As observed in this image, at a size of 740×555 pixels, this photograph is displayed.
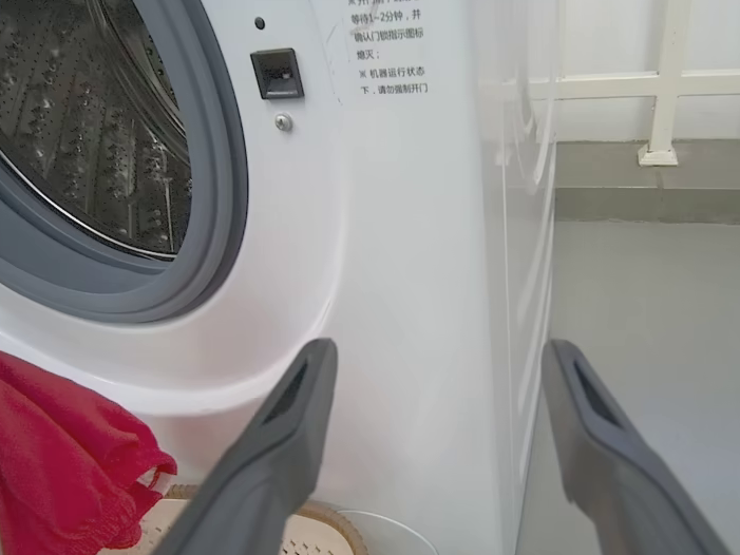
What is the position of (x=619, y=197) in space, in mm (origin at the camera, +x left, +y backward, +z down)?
(-501, -1010, -162)

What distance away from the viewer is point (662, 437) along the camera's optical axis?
1.912ft

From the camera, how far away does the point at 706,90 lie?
973 mm

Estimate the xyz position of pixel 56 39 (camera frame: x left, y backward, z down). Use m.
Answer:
(0.366, -0.655, -0.278)

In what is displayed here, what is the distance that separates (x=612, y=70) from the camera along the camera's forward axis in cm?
108.0

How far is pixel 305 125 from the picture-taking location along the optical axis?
0.268m

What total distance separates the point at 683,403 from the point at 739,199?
1.729ft

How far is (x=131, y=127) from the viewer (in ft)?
2.339

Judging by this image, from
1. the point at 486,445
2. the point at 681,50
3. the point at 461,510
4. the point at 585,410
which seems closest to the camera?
the point at 585,410

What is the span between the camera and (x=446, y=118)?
0.222 meters

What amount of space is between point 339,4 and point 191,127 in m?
0.117

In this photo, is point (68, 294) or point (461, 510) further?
point (68, 294)

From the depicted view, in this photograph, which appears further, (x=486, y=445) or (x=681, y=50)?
(x=681, y=50)

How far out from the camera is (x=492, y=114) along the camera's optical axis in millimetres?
238

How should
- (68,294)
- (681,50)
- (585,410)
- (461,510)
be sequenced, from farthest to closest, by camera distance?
(681,50) → (68,294) → (461,510) → (585,410)

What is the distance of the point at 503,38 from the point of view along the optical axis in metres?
0.249

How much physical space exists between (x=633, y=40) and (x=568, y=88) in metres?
0.160

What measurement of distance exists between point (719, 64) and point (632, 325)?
669mm

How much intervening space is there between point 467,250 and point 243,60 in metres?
0.142

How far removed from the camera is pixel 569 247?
98.4 centimetres

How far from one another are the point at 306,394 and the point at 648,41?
121.4 centimetres

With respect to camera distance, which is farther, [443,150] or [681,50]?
[681,50]

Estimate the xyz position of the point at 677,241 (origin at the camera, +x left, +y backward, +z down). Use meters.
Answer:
(-0.586, -0.940, -0.071)
